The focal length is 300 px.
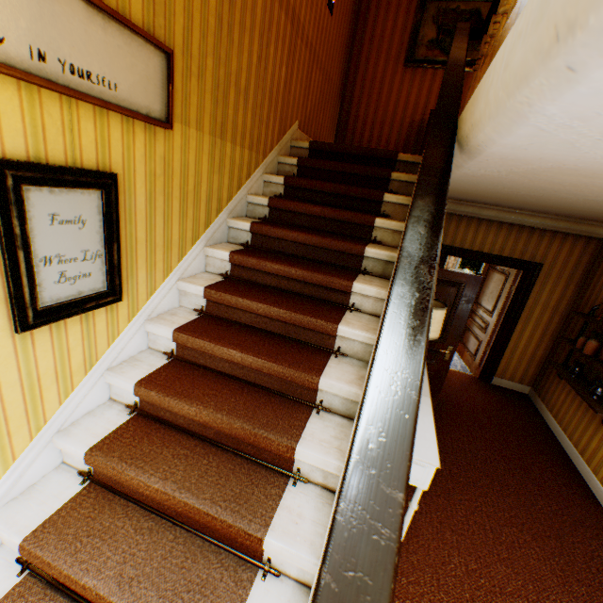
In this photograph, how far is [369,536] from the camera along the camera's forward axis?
60cm

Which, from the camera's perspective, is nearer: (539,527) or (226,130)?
(226,130)

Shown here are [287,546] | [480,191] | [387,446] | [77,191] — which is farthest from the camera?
[480,191]

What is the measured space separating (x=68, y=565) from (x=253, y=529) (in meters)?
0.84

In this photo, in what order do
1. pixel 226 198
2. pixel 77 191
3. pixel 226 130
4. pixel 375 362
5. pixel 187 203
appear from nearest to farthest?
pixel 375 362 → pixel 77 191 → pixel 187 203 → pixel 226 130 → pixel 226 198

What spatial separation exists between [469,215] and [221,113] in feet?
14.9

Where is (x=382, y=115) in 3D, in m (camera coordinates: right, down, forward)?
(1.43, -3.26, 5.29)

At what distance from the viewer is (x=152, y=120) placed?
1.75 meters

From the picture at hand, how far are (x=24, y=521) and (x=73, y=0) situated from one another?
7.92 ft

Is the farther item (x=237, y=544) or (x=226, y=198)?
(x=226, y=198)

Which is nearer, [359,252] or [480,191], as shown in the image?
[359,252]

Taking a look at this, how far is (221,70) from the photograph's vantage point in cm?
228

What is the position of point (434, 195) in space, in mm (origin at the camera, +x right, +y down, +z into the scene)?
(568, -451, 1284)

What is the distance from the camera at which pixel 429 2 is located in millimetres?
4648

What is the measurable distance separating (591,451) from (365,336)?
4.28 metres

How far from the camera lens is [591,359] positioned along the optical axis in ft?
13.0

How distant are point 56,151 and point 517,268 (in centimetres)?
634

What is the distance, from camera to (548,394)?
517 centimetres

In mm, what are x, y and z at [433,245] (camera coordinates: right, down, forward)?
(482, -204, 1098)

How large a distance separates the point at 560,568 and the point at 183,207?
468 centimetres

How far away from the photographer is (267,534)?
1.41m

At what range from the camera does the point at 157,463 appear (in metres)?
1.64

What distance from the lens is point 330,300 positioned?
243 centimetres
